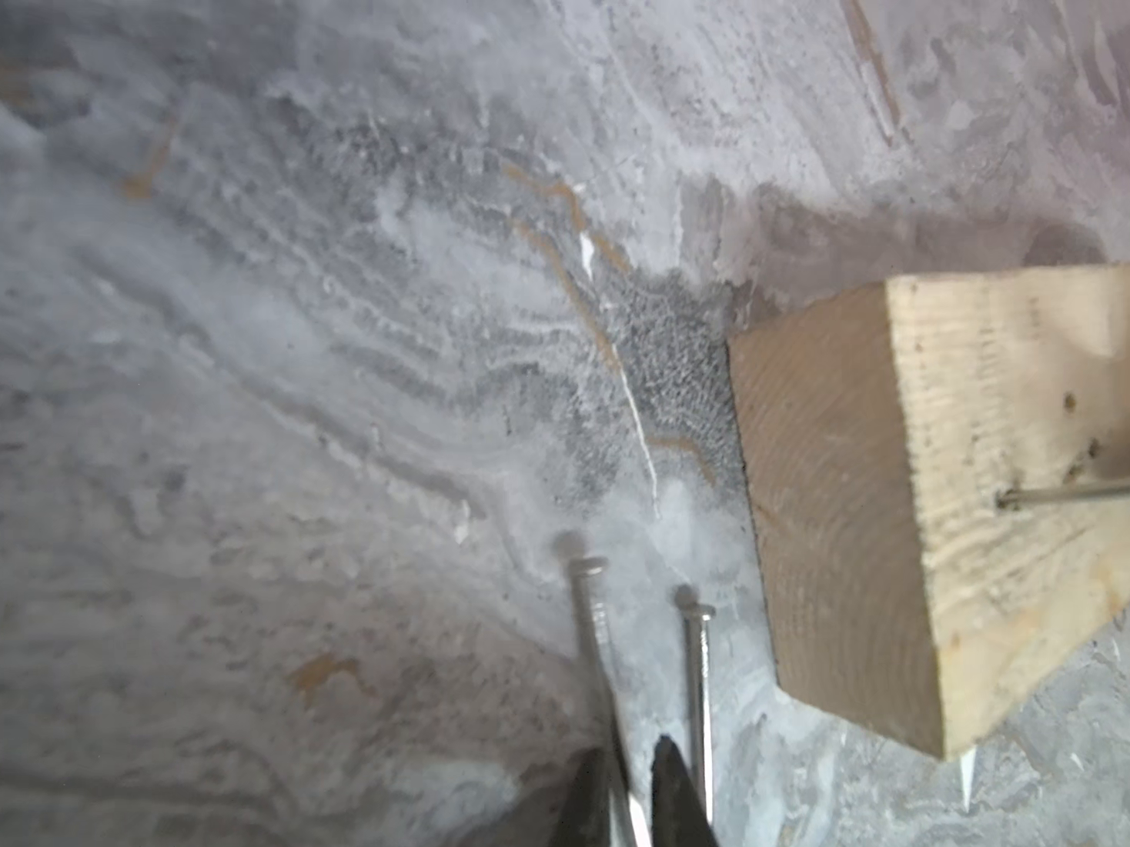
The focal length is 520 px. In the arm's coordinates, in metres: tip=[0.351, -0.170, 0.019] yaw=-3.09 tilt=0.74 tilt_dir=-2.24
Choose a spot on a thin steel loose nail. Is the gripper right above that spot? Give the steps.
Thin steel loose nail: pixel (596, 618)
Where the gripper would land: (617, 753)
Error right in the image ≈ -0.005 m
Error up in the image ≈ 0.024 m
Image right, in the arm's axes = (cos(yaw), sin(yaw)) = (cos(-3.09), sin(-3.09)) = (-0.999, -0.052)
Image up, in the arm's axes = (-sin(yaw), cos(yaw)) = (0.052, -0.999)
Move = error right × image right + error up × image up = -0.005 × (-0.999, -0.052) + 0.024 × (0.052, -0.999) = (0.006, -0.024) m
Target = tip + move = (0.351, -0.170) + (0.006, -0.024) = (0.357, -0.194) m
Length of the move = √(0.006² + (-0.024)²) = 0.025 m
Lined up (within 0.02 m)? 0.025 ≥ 0.02, so no
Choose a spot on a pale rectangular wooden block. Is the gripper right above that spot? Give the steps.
Pale rectangular wooden block: pixel (849, 520)
Where the gripper would land: (617, 753)
Error right in the image ≈ 0.032 m
Error up in the image ≈ 0.041 m
Image right, in the arm's axes = (cos(yaw), sin(yaw)) = (cos(-3.09), sin(-3.09)) = (-0.999, -0.052)
Image up, in the arm's axes = (-sin(yaw), cos(yaw)) = (0.052, -0.999)
Move = error right × image right + error up × image up = 0.032 × (-0.999, -0.052) + 0.041 × (0.052, -0.999) = (-0.030, -0.043) m
Target = tip + move = (0.351, -0.170) + (-0.030, -0.043) = (0.321, -0.213) m
Length of the move = √((-0.030)² + (-0.043)²) = 0.052 m
Lined up (within 0.02 m)? 0.052 ≥ 0.02, so no
